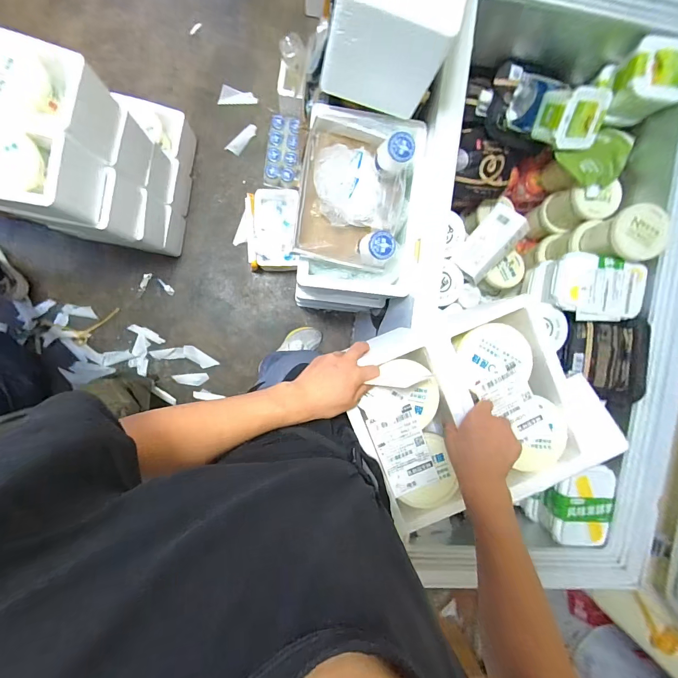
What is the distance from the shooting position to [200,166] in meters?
1.290

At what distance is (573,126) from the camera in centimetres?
79.4

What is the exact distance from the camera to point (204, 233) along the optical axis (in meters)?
1.292

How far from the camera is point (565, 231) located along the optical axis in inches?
36.94

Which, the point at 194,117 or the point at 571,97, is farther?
the point at 194,117

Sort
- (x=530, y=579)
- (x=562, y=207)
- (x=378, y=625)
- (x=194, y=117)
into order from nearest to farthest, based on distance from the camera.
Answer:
(x=378, y=625) < (x=530, y=579) < (x=562, y=207) < (x=194, y=117)

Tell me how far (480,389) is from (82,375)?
1.354 metres

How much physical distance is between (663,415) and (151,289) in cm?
152.6

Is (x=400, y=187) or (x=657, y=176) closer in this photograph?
(x=400, y=187)

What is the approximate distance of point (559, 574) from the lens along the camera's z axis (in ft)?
2.955

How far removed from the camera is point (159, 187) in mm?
1094

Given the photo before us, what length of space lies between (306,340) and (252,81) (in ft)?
3.166

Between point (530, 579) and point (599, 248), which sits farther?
point (599, 248)

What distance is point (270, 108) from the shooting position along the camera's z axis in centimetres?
126.5

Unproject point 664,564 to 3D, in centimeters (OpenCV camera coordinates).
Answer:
(70.2, 48.8, 76.5)

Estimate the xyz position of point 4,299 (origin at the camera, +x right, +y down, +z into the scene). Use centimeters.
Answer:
(-112.8, -13.4, 119.8)

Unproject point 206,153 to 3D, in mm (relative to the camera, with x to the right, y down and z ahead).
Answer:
(-480, -672, 1281)

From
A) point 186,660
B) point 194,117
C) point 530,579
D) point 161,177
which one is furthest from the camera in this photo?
point 194,117

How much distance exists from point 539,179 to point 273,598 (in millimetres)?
1189

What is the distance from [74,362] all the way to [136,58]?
1.085m

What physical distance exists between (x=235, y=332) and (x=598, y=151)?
1192 millimetres

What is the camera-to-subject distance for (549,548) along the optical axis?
35.84 inches

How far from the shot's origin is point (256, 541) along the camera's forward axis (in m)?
0.201
